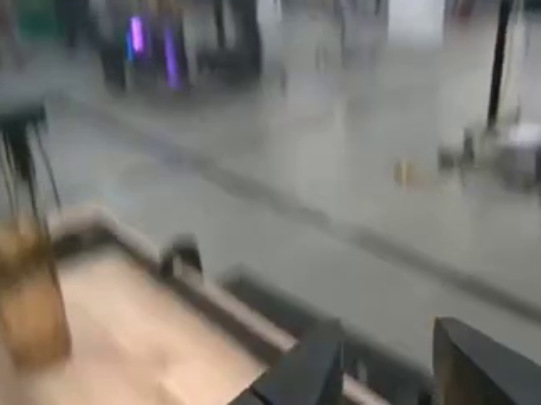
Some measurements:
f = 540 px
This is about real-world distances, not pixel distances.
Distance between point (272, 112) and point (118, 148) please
I'd say 3.9 ft.

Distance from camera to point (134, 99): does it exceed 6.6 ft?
Yes.

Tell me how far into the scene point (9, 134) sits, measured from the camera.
That's 3.6 ft.

